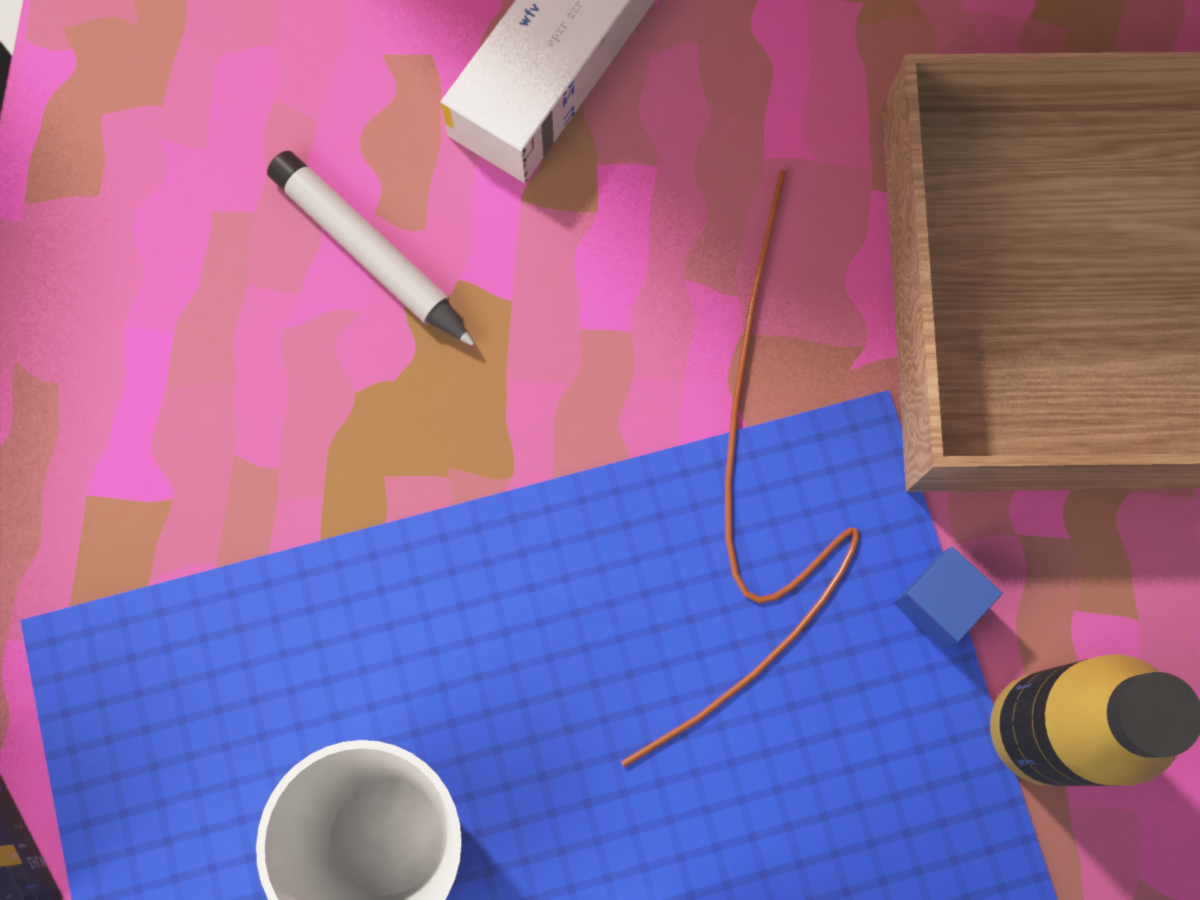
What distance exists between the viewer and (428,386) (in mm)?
681

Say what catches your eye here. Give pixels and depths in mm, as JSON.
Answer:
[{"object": "cup", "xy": [359, 828], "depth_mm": 629}]

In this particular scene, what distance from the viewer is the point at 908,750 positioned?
0.643m

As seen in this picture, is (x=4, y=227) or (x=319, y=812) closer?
(x=319, y=812)

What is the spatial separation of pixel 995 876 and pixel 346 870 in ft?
0.926

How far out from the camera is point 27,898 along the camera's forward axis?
590 millimetres

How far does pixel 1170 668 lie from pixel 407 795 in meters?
0.347

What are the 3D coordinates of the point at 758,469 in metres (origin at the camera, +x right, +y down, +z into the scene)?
(0.074, 0.009, 0.671)

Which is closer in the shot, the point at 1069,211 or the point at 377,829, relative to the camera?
the point at 377,829

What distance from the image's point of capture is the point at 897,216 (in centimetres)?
68.1

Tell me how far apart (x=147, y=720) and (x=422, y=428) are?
17.9 cm

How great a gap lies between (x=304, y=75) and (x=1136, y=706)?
1.576ft

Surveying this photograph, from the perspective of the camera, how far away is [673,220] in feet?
2.300

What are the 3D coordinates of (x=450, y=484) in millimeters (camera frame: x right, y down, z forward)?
(-69, 16, 670)

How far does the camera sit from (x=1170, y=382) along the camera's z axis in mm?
680

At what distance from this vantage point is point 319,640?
0.652 meters

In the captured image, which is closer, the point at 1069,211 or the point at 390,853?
the point at 390,853

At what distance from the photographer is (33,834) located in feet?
2.077
